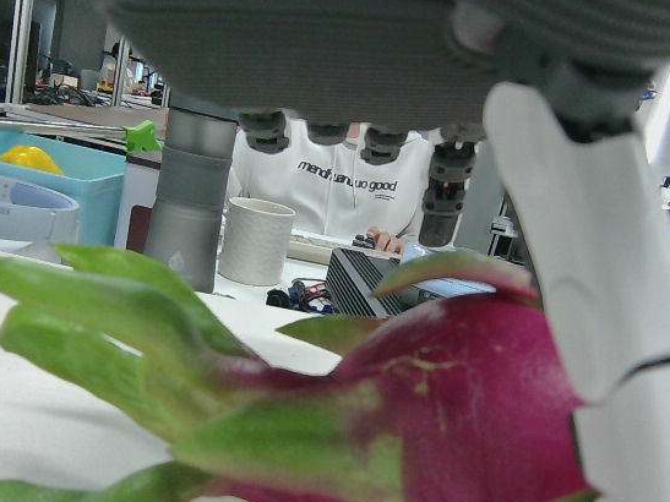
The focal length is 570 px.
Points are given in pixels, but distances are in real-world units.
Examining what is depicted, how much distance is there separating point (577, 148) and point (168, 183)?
533 millimetres

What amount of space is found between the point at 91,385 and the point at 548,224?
129 millimetres

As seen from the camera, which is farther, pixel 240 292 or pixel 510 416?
pixel 240 292

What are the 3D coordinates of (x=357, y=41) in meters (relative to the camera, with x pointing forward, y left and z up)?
(0.083, -0.003, 0.030)

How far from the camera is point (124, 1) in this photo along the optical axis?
8.0 cm

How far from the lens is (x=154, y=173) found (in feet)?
2.003

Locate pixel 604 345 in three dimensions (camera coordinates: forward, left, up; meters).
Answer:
(0.072, -0.034, -0.012)

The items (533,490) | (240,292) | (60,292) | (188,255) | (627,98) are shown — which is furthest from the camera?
(240,292)

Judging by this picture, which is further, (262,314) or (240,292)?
(240,292)

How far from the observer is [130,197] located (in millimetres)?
624

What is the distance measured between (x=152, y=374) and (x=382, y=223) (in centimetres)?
121.0

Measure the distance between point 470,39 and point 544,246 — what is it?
0.030 metres

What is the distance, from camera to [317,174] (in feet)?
4.280

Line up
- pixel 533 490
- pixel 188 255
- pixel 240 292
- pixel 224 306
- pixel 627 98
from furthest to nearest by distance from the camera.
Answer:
pixel 240 292, pixel 188 255, pixel 224 306, pixel 533 490, pixel 627 98

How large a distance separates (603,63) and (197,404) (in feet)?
0.353

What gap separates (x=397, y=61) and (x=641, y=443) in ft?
0.203

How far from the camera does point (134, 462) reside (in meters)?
0.207

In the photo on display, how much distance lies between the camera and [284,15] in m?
0.079

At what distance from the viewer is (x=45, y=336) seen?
0.154 meters

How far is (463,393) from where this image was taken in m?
0.105

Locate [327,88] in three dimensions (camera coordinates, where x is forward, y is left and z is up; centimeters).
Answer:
(9.2, 0.1, 2.6)

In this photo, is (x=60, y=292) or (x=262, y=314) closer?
(x=60, y=292)

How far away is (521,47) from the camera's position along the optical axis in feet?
0.239
